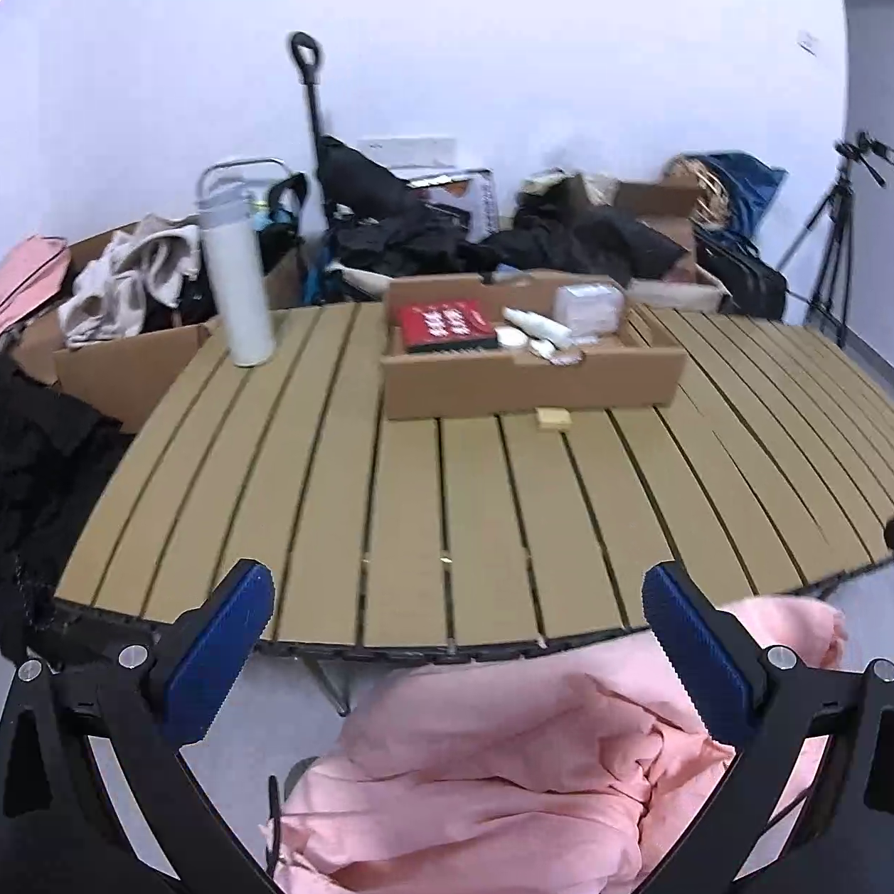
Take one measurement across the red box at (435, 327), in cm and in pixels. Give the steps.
Real span ≈ 10.6 cm
Endpoints: (399, 329), (491, 324)
Span in the image = √((491 - 399)² + (329 - 324)²) = 92 px
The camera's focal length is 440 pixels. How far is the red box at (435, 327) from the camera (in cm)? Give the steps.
Depth = focal length × real span / span in the image = 440 × 10.6 / 92 = 50.7 cm
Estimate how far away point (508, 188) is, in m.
1.000
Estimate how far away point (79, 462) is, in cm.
52.0
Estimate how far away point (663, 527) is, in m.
0.319
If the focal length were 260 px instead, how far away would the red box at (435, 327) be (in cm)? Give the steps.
Depth = focal length × real span / span in the image = 260 × 10.6 / 92 = 30.0 cm
